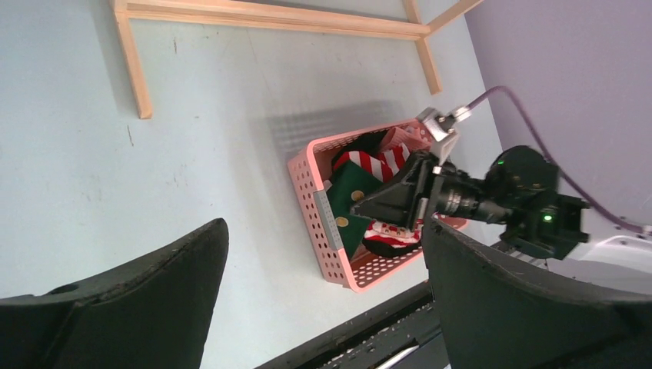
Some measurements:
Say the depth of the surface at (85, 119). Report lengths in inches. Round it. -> 14 in
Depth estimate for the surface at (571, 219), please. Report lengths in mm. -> 405 mm
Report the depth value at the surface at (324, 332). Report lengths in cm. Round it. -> 48 cm
